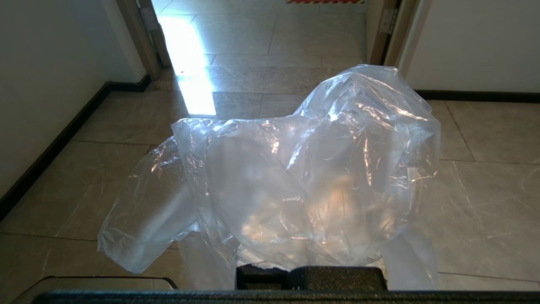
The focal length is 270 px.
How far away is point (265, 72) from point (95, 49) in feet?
2.614

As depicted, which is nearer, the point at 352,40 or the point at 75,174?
the point at 75,174

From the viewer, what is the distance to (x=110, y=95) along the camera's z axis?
4.422 ft

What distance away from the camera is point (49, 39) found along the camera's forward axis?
1.026 m

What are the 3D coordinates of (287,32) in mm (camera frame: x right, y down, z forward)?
(111, -780, 1762)

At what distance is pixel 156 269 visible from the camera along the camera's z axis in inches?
29.77

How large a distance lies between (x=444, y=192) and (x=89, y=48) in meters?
1.539

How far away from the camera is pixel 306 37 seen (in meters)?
1.713

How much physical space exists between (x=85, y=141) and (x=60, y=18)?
0.487m

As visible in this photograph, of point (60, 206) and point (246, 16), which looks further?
point (246, 16)

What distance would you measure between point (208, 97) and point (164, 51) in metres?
0.387

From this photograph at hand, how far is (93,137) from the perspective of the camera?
44.93 inches

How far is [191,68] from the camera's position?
1495mm

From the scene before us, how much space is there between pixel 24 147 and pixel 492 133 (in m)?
1.746

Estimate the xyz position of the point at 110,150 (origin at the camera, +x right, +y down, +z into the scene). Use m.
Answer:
(-0.640, -0.012, 1.086)

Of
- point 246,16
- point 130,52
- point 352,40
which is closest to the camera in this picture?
point 130,52

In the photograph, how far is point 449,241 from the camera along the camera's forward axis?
0.777m

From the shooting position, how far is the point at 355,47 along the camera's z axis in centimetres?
159.7

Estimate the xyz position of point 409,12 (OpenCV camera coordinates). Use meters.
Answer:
(0.534, -0.544, 1.044)

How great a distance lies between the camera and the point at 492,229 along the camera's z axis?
794 millimetres

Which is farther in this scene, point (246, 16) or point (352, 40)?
point (246, 16)

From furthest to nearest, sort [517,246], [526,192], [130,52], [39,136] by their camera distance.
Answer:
[130,52] → [39,136] → [526,192] → [517,246]

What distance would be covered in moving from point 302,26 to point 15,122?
5.238 feet
